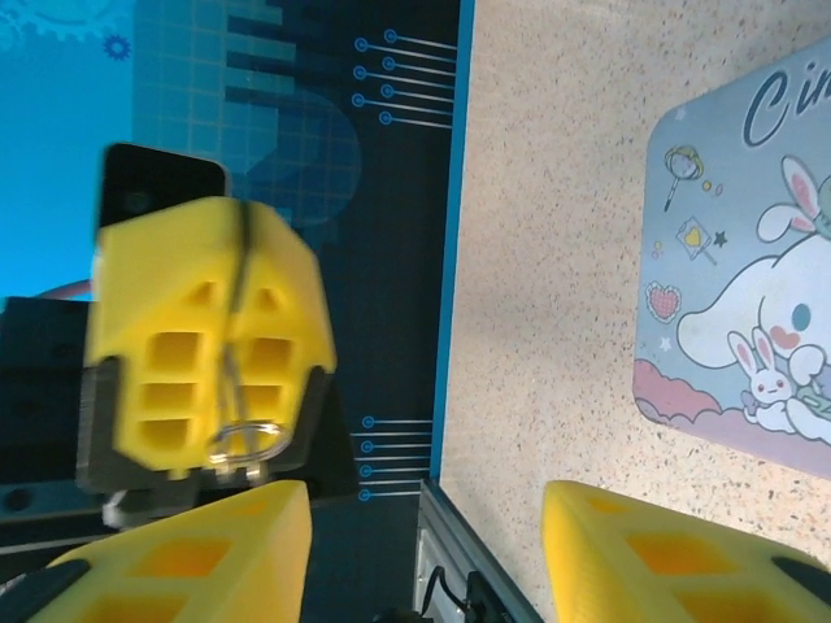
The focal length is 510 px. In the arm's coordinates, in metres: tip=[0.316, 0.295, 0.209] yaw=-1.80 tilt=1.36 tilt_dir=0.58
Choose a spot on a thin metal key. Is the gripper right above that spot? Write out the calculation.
Thin metal key: at (235, 388)
Going straight down, the gripper lands: right of the picture
Offset right in the picture ≈ -0.024 m
Offset up in the picture ≈ 0.024 m
Picture right, in the arm's axes = (cos(yaw), sin(yaw)) = (cos(-1.80), sin(-1.80)) = (-0.227, -0.974)
Picture up, in the arm's axes = (-sin(yaw), cos(yaw)) = (0.974, -0.227)
Move = offset right × picture right + offset up × picture up = -0.024 × (-0.227, -0.974) + 0.024 × (0.974, -0.227) = (0.029, 0.018) m
Goal = tip + move = (0.316, 0.295) + (0.029, 0.018) = (0.345, 0.313) m
Distance to move = √(0.029² + 0.018²) = 0.034 m
Lined up (within 0.02 m)? 0.034 ≥ 0.02, so no
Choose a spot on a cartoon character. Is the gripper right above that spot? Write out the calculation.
Cartoon character: at (755, 260)
Going straight down, the gripper lands: right of the picture
Offset right in the picture ≈ -0.024 m
Offset up in the picture ≈ 0.071 m
Picture right, in the arm's axes = (cos(yaw), sin(yaw)) = (cos(-1.80), sin(-1.80)) = (-0.227, -0.974)
Picture up, in the arm's axes = (-sin(yaw), cos(yaw)) = (0.974, -0.227)
Move = offset right × picture right + offset up × picture up = -0.024 × (-0.227, -0.974) + 0.071 × (0.974, -0.227) = (0.075, 0.007) m
Goal = tip + move = (0.316, 0.295) + (0.075, 0.007) = (0.391, 0.302) m
Distance to move = √(0.075² + 0.007²) = 0.075 m
Lined up (within 0.02 m)? 0.075 ≥ 0.02, so no
